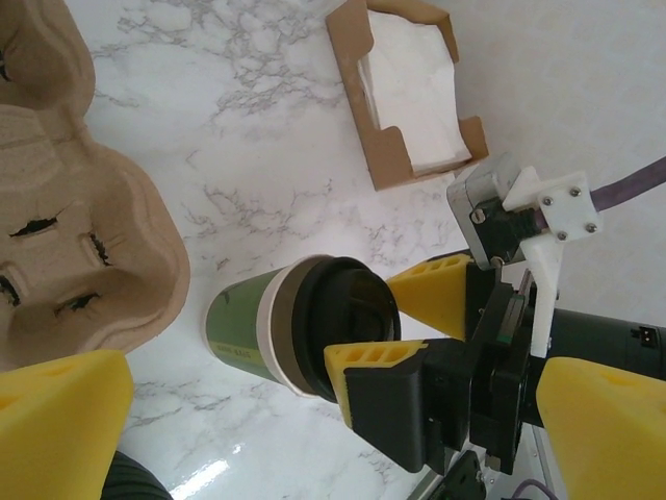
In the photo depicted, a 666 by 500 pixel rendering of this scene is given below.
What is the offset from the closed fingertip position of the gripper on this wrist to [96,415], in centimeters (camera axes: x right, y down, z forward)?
(-4.9, 0.5, -1.2)

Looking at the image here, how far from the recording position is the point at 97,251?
0.751 feet

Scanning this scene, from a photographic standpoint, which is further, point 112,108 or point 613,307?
point 613,307

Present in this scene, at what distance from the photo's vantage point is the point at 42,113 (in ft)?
0.627

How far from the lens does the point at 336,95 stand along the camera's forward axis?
1.503ft

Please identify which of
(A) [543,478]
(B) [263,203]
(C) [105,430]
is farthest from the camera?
(A) [543,478]

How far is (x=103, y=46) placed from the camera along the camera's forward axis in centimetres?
29.0

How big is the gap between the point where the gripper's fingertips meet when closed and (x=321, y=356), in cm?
12.9

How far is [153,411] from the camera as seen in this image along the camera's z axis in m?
0.279

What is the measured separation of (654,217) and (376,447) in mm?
534

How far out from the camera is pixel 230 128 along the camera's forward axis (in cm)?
35.5

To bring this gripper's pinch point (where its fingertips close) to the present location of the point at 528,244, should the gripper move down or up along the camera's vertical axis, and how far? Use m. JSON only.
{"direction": "up", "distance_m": 0.031}

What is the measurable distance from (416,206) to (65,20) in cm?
42.2

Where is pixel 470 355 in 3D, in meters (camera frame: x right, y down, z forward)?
(0.056, 0.043, 0.163)

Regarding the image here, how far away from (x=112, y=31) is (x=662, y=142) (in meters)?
0.606

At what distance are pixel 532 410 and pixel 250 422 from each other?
0.229m

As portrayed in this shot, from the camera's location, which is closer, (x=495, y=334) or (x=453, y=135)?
(x=495, y=334)

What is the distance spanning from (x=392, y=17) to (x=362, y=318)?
41.8cm

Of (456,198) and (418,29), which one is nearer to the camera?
(456,198)

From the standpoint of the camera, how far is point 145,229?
0.212 metres

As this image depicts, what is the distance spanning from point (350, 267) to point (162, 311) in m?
0.111

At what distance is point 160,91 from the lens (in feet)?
1.035

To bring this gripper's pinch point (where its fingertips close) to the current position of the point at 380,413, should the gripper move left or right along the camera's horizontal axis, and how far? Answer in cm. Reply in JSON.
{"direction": "right", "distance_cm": 2.1}

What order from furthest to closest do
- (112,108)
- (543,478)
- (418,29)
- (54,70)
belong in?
(543,478), (418,29), (112,108), (54,70)

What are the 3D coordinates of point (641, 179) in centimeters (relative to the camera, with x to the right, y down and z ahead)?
(9.7, -2.2, 12.7)

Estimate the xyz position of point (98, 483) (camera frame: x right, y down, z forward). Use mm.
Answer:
(-49, 49, 85)

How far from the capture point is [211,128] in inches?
13.47
